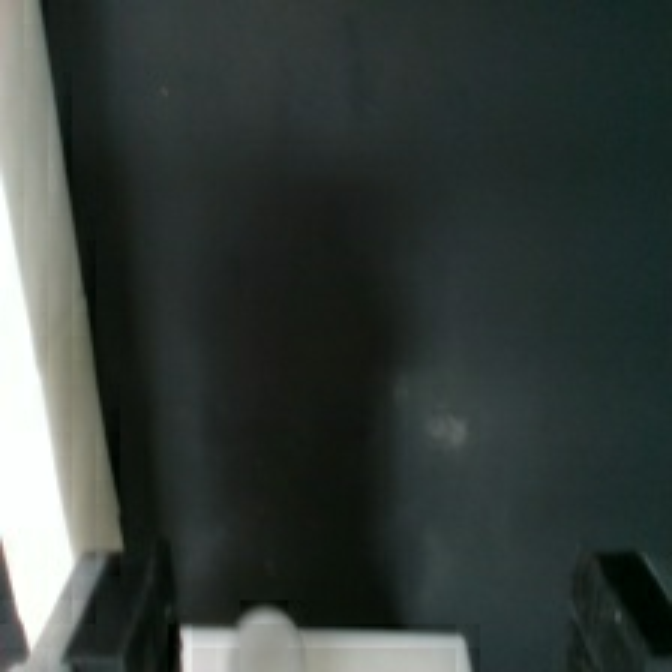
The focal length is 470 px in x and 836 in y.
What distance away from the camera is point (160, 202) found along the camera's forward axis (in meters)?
0.159

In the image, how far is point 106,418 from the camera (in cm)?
17.6

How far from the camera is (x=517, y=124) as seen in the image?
15.8 centimetres

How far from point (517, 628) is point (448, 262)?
0.332ft

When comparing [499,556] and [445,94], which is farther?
[499,556]

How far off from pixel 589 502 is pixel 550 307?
54mm

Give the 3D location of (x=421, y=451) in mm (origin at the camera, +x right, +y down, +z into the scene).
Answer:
(31, 26, 184)

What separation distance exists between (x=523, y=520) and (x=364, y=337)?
0.264ft

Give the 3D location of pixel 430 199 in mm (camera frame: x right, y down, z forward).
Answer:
(31, -25, 162)

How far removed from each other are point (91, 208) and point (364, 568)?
4.99 inches

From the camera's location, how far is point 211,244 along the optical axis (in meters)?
0.163

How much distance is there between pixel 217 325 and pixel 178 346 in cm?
1.5

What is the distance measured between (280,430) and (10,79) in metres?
0.103

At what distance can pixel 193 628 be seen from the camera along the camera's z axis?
0.198 metres

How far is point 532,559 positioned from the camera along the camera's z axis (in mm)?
198

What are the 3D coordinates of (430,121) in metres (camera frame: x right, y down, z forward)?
(0.030, -0.039, 0.157)

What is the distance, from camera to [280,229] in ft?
0.533

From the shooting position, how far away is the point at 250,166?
157 millimetres

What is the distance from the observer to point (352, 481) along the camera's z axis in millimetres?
186
